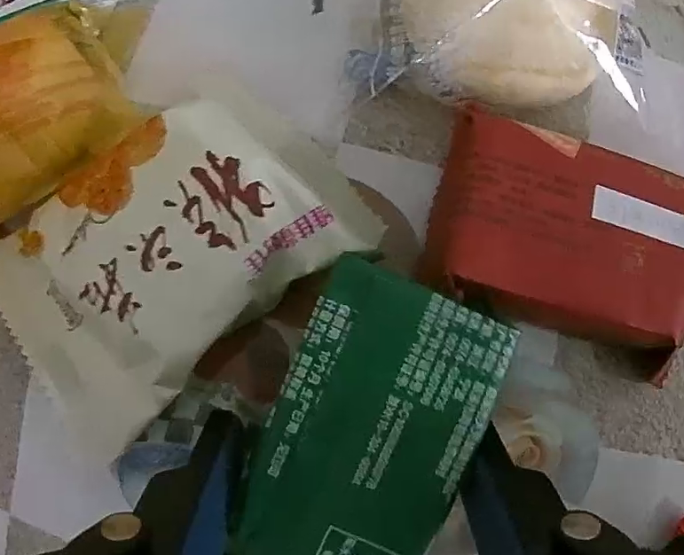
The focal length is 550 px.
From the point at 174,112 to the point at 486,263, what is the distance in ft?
0.258

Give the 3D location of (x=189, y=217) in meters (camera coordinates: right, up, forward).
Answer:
(-0.033, 0.013, 0.116)

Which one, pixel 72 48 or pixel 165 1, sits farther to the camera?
pixel 165 1

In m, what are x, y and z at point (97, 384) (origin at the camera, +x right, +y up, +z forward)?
(-0.057, -0.025, 0.117)

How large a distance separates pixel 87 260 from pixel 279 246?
4.5 centimetres

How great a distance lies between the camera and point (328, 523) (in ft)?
0.332

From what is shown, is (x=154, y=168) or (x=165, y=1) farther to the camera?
(x=165, y=1)

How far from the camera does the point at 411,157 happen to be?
13.9 cm

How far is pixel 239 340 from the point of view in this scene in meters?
0.131

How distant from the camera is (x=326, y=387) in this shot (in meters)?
0.105

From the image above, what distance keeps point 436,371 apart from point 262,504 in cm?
4.4

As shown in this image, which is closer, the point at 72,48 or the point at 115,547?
the point at 115,547

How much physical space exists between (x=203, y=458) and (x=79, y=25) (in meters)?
0.102

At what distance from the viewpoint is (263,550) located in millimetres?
100

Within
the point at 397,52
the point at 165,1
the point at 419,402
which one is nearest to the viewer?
the point at 419,402

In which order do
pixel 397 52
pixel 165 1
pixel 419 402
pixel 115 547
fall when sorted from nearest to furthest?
pixel 115 547
pixel 419 402
pixel 397 52
pixel 165 1

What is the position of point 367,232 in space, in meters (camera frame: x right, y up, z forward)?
(0.006, 0.010, 0.125)

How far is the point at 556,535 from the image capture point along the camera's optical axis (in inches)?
2.91

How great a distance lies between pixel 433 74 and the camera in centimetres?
12.2

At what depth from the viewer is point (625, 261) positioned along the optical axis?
0.109 m

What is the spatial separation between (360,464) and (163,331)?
51 millimetres

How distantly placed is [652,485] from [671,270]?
6.3cm

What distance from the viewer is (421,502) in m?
0.102
